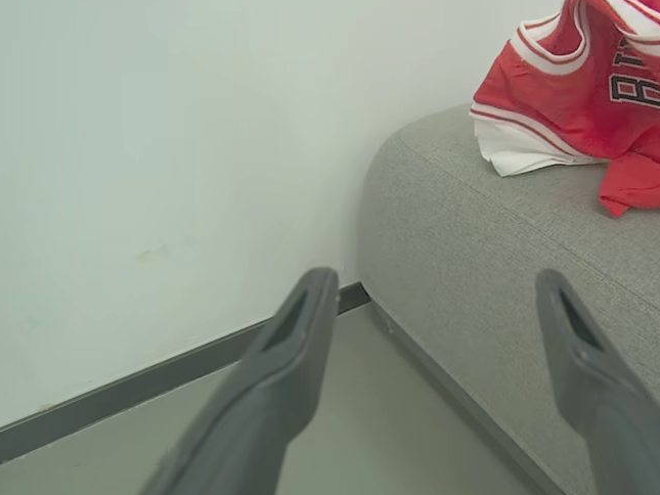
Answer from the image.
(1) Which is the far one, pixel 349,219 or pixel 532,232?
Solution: pixel 349,219
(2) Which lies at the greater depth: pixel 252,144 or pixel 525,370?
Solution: pixel 252,144
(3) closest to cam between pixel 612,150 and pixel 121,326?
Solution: pixel 612,150
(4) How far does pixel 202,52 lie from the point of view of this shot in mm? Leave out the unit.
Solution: 507
